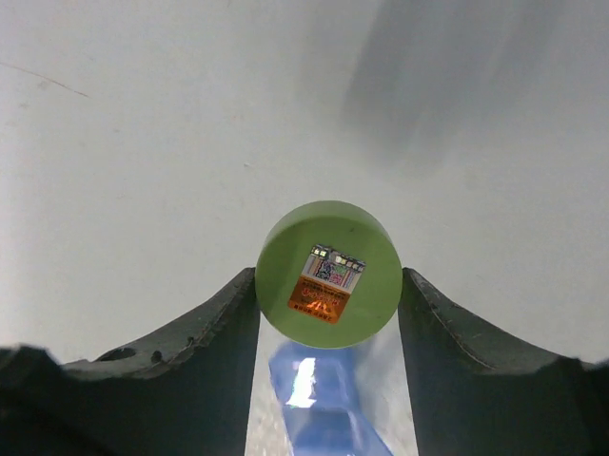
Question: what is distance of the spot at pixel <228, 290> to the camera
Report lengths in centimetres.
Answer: 12 centimetres

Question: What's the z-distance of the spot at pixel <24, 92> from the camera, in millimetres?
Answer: 228 millimetres

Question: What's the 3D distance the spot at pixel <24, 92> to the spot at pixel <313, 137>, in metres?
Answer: 0.16 metres

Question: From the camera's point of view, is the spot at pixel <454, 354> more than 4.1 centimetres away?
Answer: yes

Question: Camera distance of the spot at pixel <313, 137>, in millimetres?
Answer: 187 millimetres

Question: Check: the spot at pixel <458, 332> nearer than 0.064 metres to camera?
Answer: no

